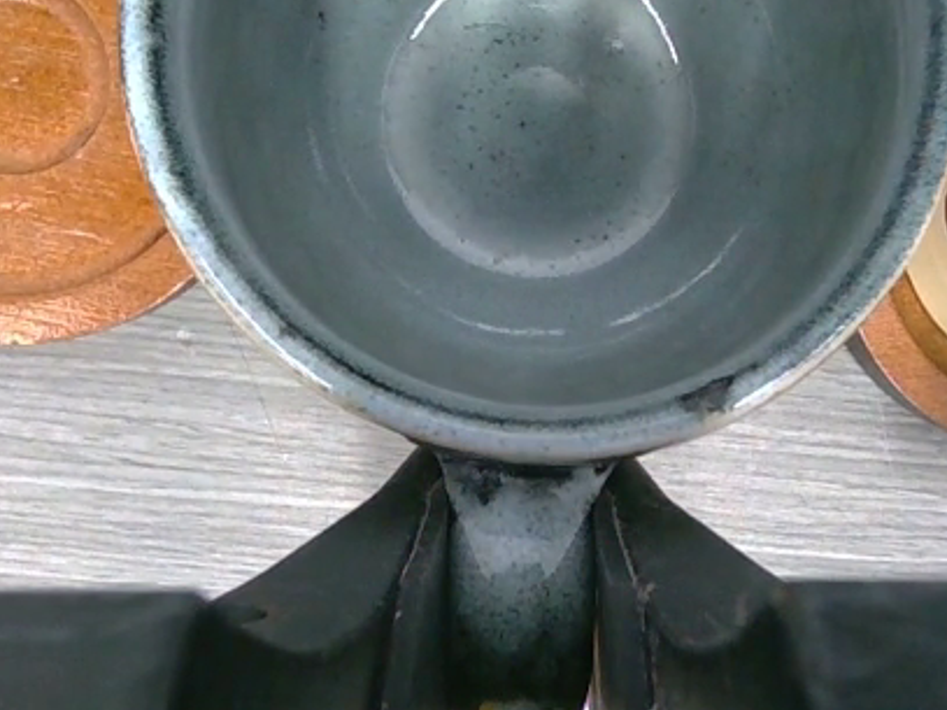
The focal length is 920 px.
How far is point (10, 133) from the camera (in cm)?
18.6
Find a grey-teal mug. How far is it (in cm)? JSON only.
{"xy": [545, 77], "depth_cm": 12.6}
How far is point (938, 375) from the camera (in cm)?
20.4
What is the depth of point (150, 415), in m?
0.200
